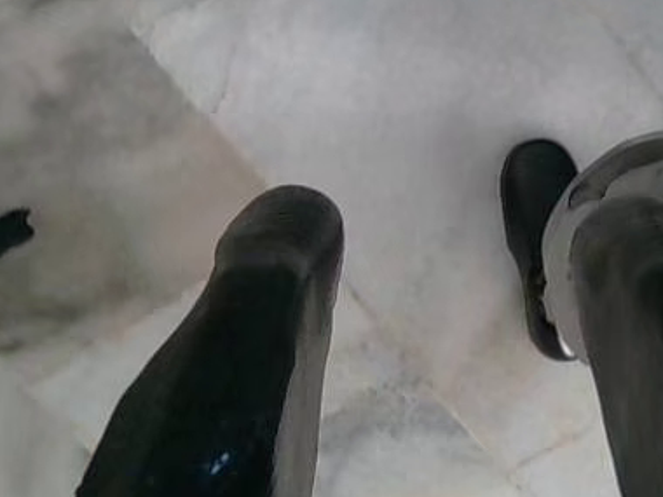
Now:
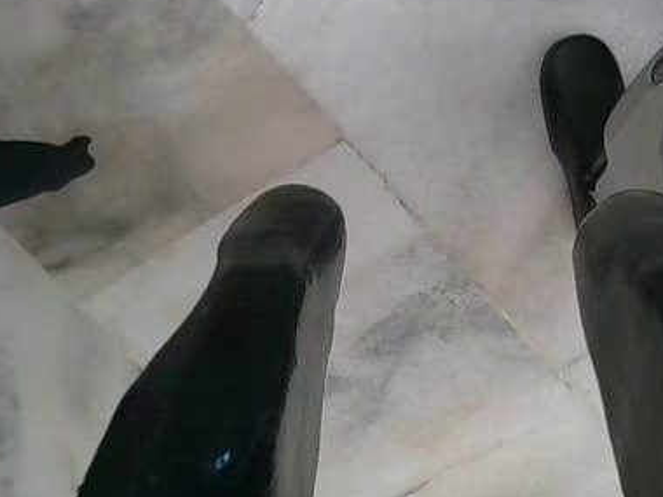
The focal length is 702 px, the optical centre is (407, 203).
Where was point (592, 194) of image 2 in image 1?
[541, 299]
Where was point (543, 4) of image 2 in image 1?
[498, 109]
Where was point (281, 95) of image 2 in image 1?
[239, 187]
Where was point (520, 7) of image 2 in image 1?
[475, 112]
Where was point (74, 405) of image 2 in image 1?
[16, 490]
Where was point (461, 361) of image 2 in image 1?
[411, 460]
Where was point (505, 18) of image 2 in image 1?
[460, 121]
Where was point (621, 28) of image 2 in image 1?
[576, 135]
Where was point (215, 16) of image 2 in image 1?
[178, 109]
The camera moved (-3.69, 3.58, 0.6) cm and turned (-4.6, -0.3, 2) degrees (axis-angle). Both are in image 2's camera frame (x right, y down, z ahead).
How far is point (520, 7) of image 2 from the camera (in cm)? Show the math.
Same point in image 1: (475, 112)
Lens distortion: small
With the camera's turn undone = (475, 112) rotated by (4.6, 0.3, -2) degrees = (475, 51)
Shift in x = 475 - 520 = -45 px
Pixels from centre = 475 - 407 = 68 px
Depth = (focal length * move right - pixels from centre * move ahead) / shift = (702 * (-3.69) - 68 * 0.6) / (-45) = (-2590.38 - 40.8) / (-45) = -2631.18 / (-45) = 58.5 cm
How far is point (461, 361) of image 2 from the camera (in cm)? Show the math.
Same point in image 1: (411, 460)
Lens distortion: small
With the camera's turn undone = (411, 460) rotated by (4.6, 0.3, -2) degrees = (422, 397)
Shift in x = 422 - 461 = -39 px
Pixels from centre = 422 - 407 = 15 px
Depth = (focal length * move right - pixels from centre * move ahead) / shift = (702 * (-3.69) - 15 * 0.6) / (-39) = (-2590.38 - 9) / (-39) = -2599.38 / (-39) = 66.7 cm
